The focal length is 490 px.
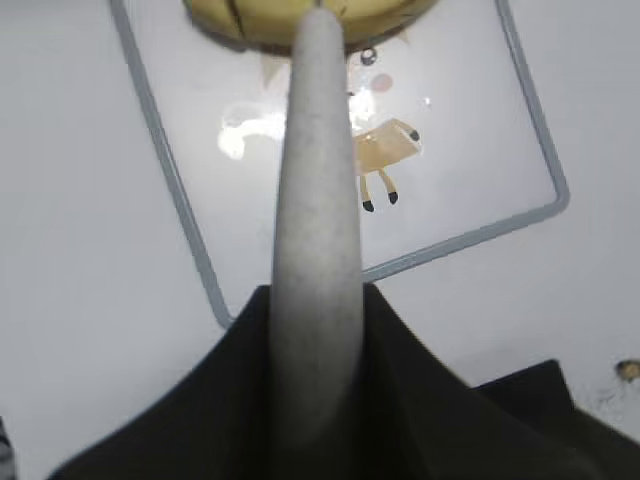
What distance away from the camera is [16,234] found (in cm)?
28.1

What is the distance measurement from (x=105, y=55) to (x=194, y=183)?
0.287 ft

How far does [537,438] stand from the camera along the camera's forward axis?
63 mm

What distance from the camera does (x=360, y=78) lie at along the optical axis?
0.944 ft

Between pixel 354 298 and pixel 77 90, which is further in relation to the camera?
pixel 77 90

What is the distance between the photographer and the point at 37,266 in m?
0.283

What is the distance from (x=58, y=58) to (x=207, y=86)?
8.4cm

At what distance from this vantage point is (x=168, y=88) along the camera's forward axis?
28.2 centimetres

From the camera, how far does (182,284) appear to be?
0.289 m

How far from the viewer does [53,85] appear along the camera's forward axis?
0.280 metres

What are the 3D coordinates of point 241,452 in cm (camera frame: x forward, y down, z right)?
(6.2, 2.9, -1.0)

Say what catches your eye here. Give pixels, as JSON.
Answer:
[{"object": "handle", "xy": [315, 200]}]

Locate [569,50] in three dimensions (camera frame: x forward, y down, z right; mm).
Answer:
(301, -104, 150)

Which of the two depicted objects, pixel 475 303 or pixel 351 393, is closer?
pixel 351 393

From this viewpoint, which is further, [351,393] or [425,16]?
[425,16]

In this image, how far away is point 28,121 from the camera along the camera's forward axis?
27.9cm

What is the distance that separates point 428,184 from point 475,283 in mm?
68

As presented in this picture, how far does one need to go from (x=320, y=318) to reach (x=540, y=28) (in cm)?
28.4
